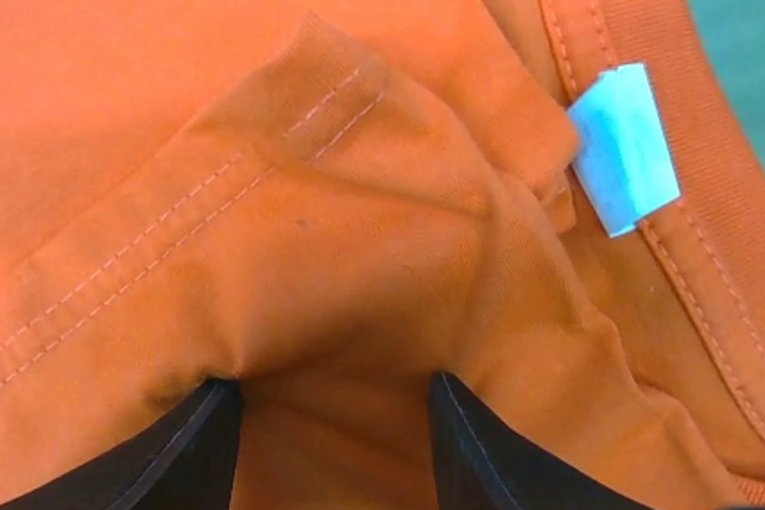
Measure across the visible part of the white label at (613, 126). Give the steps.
Real span ≈ 3.0 cm
Edges: (599, 75), (639, 218)
Span in pixels = √((639 - 599)² + (218 - 75)²) = 148 px
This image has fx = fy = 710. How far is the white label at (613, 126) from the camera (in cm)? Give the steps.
Depth = focal length × real span / span in pixels = 710 × 3.0 / 148 = 14.4 cm
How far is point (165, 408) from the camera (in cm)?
15.3
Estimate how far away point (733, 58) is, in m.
0.147
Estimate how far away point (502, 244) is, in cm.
14.1
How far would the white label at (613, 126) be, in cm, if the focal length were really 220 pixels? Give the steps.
Depth = focal length × real span / span in pixels = 220 × 3.0 / 148 = 4.5 cm
